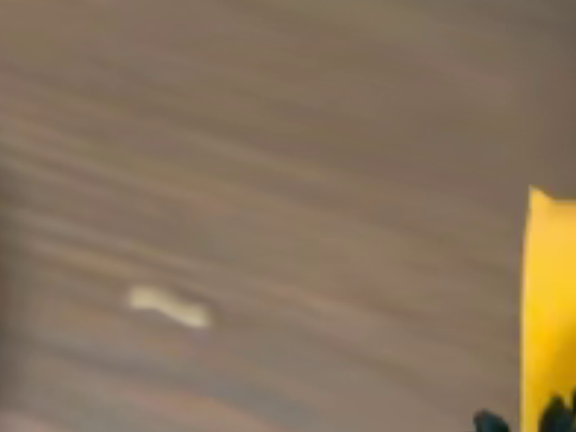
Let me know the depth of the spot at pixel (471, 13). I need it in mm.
The depth is 312 mm.
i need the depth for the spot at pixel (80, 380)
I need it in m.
I'd say 0.300 m.
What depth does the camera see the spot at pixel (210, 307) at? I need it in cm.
Approximately 30.0 cm.
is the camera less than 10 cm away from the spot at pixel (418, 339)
No
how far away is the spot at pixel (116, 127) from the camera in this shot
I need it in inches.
About 12.5 in from the camera.
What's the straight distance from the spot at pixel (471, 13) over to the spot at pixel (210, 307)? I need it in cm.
roughly 12.6 cm
